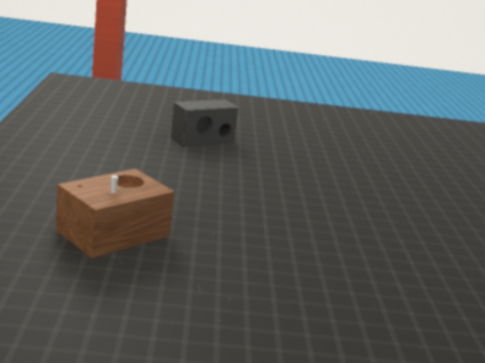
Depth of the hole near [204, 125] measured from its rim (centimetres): 1.0 centimeters
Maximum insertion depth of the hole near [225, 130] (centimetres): 1.7 centimeters
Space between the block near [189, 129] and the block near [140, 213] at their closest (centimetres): 18.7 centimeters
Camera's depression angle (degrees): 22 degrees
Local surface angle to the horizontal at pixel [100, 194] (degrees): 0 degrees
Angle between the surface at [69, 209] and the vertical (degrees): 0 degrees
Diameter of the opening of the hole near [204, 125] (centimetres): 2.2 centimeters
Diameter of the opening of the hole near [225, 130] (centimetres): 1.7 centimeters
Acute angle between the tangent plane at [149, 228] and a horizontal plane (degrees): 90 degrees
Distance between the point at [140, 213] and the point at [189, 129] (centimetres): 25.2 centimeters
